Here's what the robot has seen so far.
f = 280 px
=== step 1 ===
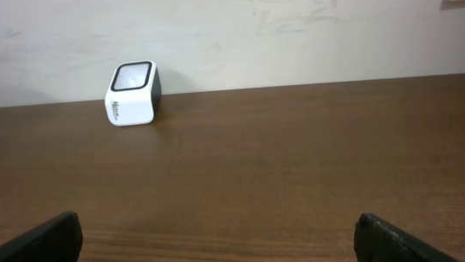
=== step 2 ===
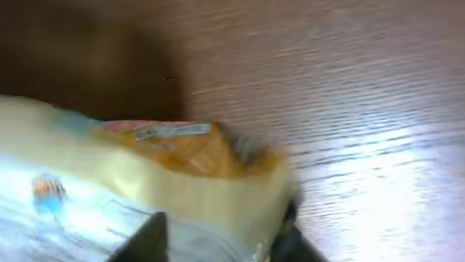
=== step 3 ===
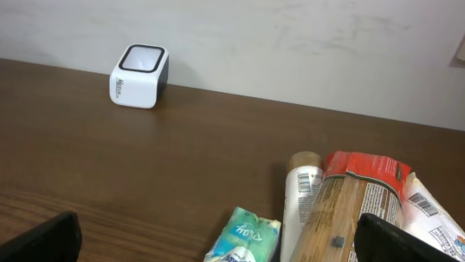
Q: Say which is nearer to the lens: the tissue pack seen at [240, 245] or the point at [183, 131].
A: the tissue pack seen at [240, 245]
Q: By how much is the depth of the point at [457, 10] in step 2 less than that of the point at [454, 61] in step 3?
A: 16.2in
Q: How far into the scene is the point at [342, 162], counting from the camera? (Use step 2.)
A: approx. 7.0in
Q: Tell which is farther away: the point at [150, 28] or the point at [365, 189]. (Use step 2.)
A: the point at [365, 189]
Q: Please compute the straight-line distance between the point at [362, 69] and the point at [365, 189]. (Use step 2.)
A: approx. 3.1in
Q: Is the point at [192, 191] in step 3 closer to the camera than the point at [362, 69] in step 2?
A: no
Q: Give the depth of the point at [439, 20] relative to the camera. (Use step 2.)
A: approx. 5.7in
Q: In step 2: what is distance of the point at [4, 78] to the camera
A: approx. 6.0in
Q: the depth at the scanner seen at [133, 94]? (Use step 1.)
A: approx. 20.0in
